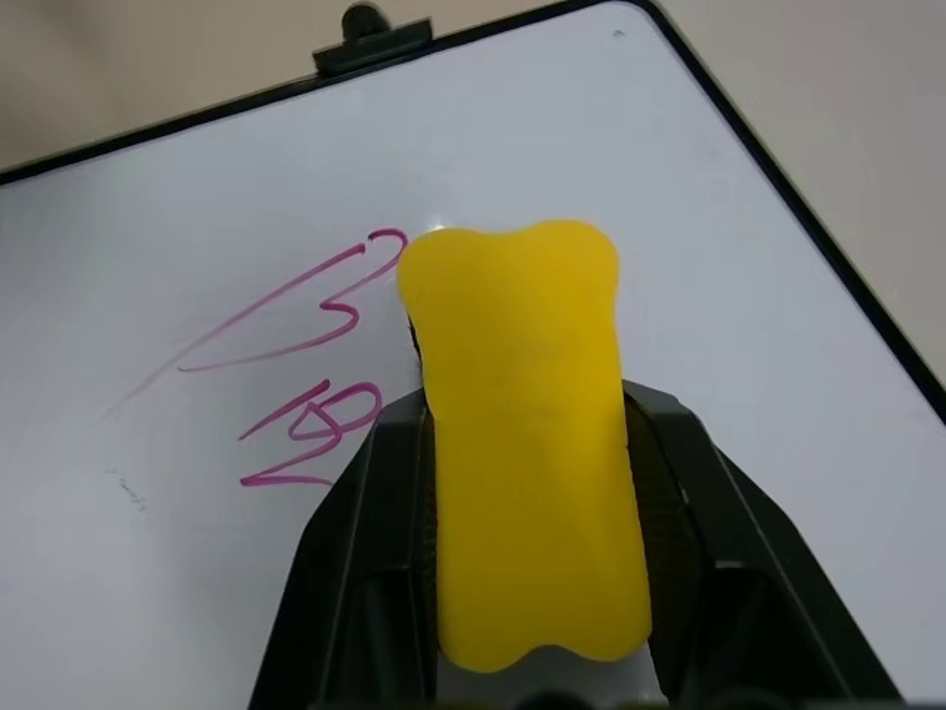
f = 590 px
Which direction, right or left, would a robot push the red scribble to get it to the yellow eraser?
Right.
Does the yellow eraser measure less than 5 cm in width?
Yep.
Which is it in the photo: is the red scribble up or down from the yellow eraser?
Up.
